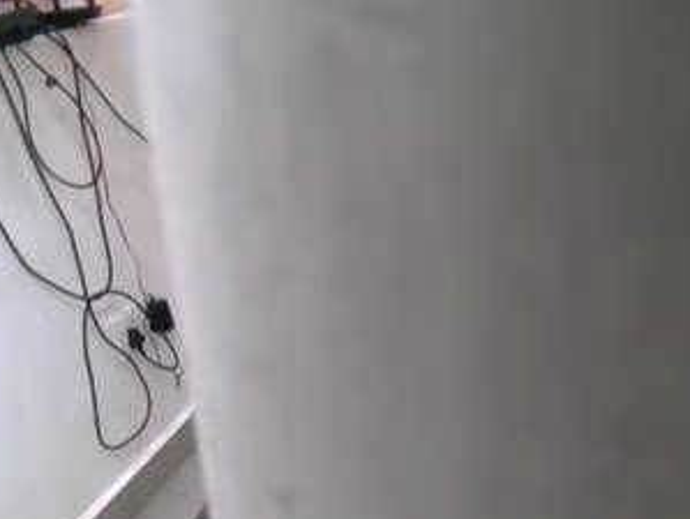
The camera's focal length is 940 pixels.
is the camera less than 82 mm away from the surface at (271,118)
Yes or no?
Yes
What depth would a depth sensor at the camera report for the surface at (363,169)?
Roughly 48 mm
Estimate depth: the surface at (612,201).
Roughly 44 mm
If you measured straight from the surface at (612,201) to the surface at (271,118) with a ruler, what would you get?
Roughly 18 mm
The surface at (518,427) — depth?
Roughly 49 mm
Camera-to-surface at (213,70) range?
Roughly 51 mm
